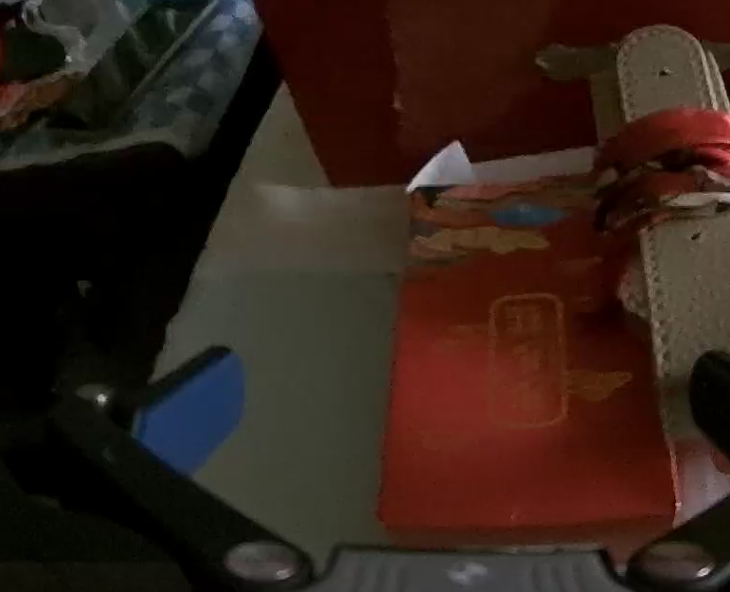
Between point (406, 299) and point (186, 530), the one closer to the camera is point (186, 530).
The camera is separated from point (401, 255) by 292 mm.
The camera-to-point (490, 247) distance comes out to 226 mm.
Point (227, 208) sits 348 mm from the camera.
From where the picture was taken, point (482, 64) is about 250 mm away.
